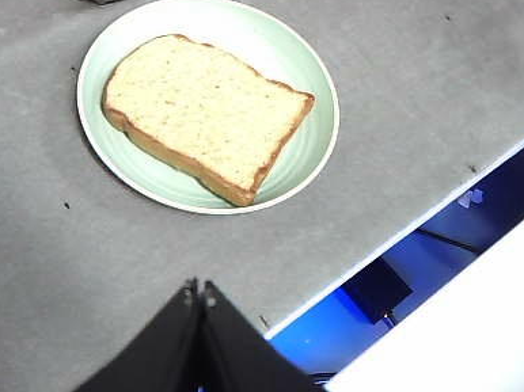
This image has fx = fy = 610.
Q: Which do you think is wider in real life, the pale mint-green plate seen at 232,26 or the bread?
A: The pale mint-green plate
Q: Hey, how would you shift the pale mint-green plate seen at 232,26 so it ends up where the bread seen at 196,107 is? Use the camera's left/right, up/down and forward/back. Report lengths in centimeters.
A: 3.1 cm to the left, 7.5 cm down, 5.4 cm back
